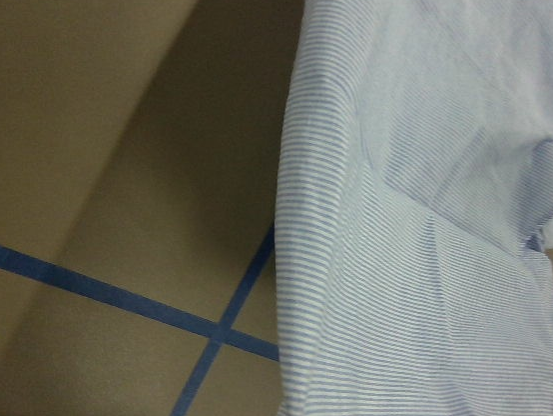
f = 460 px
- From where the camera stands, is the spot at pixel x=17, y=163 or the spot at pixel x=271, y=15 closer?
Options: the spot at pixel x=271, y=15 | the spot at pixel x=17, y=163
- the spot at pixel x=17, y=163
- By what amount is the spot at pixel x=500, y=140 deeper than the spot at pixel x=192, y=125?
Options: 4.3 inches | 9.2 inches | 19.7 inches | 2.0 inches
- 4.3 inches
- Estimate the camera's range to the spot at pixel x=502, y=33.
Options: 19.0 inches | 6.3 inches | 9.1 inches | 13.2 inches
- 13.2 inches
- Could you estimate how far the spot at pixel x=9, y=220 is from the camera?
Options: 4.2 inches | 8.0 inches
- 8.0 inches
- How far apart, point to point, are the spot at pixel x=271, y=15 and the spot at pixel x=245, y=370?
Options: 29.0 inches | 15.3 inches | 8.0 inches | 55.1 inches
- 8.0 inches
- More than 30 inches between the camera and the spot at pixel x=245, y=370?
Options: No | Yes
- No
- How far is the spot at pixel x=500, y=140 from the spot at pixel x=192, y=125?
Options: 2.0 inches | 19.7 inches | 4.3 inches | 9.2 inches
- 9.2 inches
